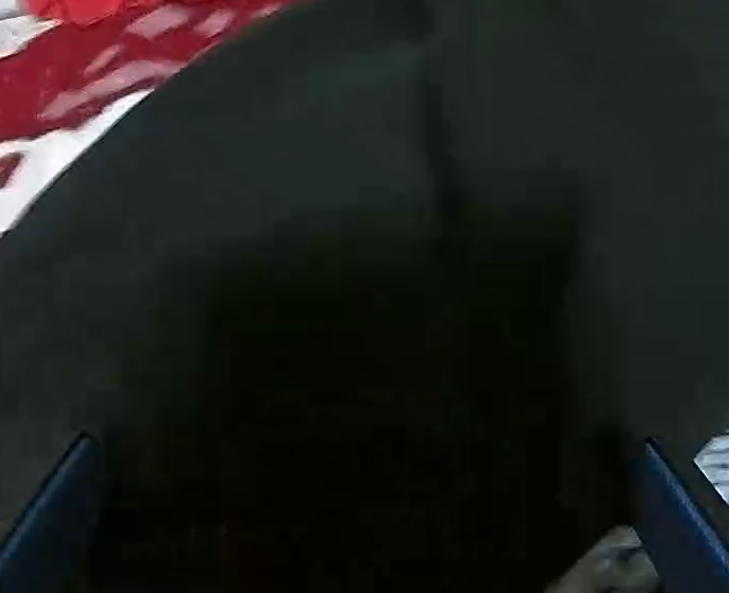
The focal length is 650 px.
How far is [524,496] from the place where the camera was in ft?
0.412

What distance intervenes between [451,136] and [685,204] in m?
0.063

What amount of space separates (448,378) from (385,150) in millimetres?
53

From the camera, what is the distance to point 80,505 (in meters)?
0.103

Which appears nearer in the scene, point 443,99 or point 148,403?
point 148,403

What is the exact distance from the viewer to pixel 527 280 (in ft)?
0.457

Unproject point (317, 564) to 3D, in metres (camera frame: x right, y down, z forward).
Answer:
(-0.009, 0.053, 0.122)

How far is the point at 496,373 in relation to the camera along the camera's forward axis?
134 mm

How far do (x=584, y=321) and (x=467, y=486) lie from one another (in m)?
0.044

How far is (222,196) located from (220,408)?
0.158 ft

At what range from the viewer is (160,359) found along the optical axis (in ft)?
0.435

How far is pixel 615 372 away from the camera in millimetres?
135

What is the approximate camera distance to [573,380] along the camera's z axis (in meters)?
0.134

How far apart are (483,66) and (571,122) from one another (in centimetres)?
2.7

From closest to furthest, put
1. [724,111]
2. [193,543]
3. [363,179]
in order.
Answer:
[193,543], [363,179], [724,111]

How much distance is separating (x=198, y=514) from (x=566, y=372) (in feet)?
0.270

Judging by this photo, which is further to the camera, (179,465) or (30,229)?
(30,229)

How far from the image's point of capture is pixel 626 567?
0.117m

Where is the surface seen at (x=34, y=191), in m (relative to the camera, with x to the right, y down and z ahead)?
(-0.126, -0.039, 0.224)

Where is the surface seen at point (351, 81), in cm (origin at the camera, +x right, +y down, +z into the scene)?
(-0.3, -5.4, 15.7)

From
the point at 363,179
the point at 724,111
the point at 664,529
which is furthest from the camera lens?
the point at 724,111

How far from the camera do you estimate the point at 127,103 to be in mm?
224

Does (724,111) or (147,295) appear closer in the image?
(147,295)
